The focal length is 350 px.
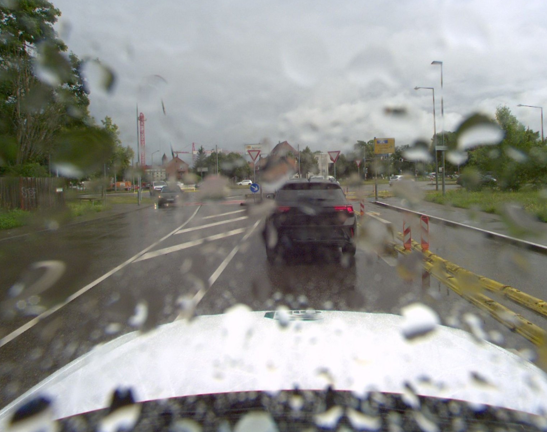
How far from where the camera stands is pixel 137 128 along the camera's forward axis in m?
33.8

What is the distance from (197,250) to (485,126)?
24.3 metres

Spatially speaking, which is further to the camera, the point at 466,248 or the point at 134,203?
the point at 134,203

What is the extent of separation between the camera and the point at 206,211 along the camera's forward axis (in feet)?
60.6

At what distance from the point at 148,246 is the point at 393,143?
20.7 m

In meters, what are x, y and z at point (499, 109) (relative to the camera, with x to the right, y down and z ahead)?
(16.34, -7.57, 23.70)

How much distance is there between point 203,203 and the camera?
1032 inches

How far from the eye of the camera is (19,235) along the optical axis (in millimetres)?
11861

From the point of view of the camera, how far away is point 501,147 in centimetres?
2264

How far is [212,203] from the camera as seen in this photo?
26.3m

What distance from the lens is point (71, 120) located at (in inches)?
966

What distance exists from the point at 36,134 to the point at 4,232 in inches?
264

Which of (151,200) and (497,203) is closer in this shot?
(497,203)

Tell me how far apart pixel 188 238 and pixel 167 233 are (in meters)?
1.84

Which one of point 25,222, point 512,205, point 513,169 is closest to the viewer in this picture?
point 512,205

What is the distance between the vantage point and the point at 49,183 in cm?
1772

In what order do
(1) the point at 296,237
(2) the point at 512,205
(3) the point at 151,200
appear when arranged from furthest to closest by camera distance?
(3) the point at 151,200, (2) the point at 512,205, (1) the point at 296,237

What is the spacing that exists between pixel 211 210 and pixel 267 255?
13051 mm

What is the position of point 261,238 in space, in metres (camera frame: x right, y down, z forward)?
(-0.20, 0.39, 6.48)

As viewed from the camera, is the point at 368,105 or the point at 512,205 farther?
the point at 368,105

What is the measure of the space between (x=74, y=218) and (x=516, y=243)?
18523mm

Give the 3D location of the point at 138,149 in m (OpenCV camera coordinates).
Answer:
(-13.08, -6.53, 33.99)

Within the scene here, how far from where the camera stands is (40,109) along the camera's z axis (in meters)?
17.6
